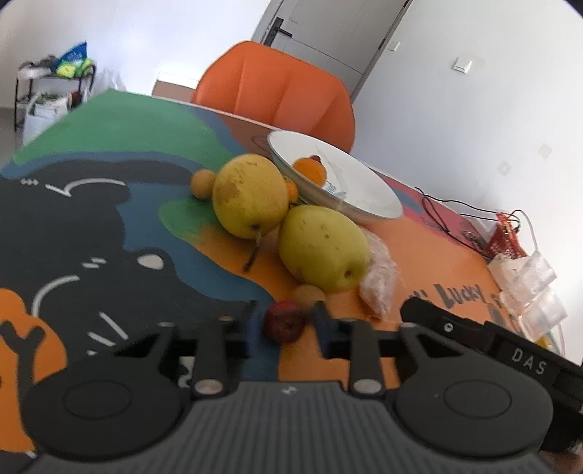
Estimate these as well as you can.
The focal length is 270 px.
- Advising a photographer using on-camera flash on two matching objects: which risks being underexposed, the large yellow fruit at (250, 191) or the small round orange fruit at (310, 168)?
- the small round orange fruit
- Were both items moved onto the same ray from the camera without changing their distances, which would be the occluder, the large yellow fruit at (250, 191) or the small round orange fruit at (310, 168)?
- the large yellow fruit
